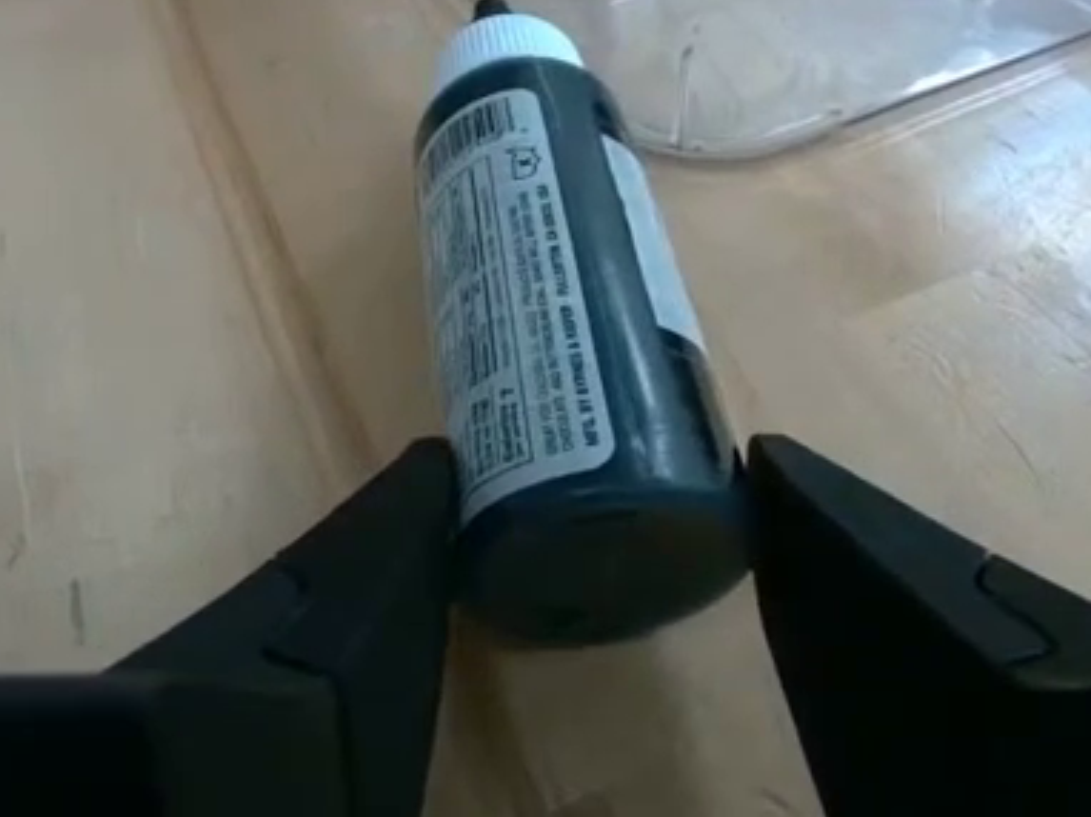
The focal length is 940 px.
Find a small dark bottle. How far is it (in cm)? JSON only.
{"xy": [604, 507], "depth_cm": 9.3}
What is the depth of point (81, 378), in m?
0.141
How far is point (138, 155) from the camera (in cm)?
17.8
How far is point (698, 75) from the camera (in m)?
0.194
